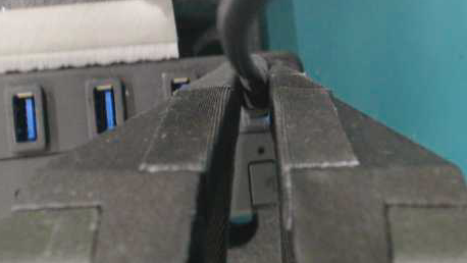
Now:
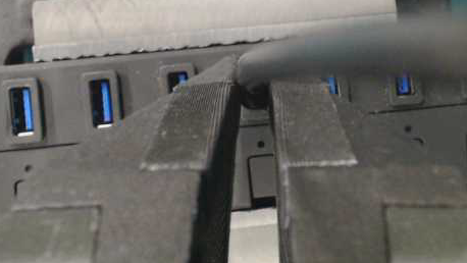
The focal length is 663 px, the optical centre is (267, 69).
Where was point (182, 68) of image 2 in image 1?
out of view
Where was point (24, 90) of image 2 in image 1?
out of view
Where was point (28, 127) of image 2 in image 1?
out of view
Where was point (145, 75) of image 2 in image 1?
out of view
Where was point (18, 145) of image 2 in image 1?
out of view
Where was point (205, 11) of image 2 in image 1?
out of view
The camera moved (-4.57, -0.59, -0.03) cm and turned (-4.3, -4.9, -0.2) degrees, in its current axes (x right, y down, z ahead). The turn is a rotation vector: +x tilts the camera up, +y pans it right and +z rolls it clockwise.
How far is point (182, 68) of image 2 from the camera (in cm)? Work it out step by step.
Same point in image 1: out of view, so can't triangulate
Estimated depth ≈ 18.1 cm
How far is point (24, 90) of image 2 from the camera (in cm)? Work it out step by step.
Same point in image 1: out of view, so can't triangulate
Estimated depth ≈ 17.9 cm
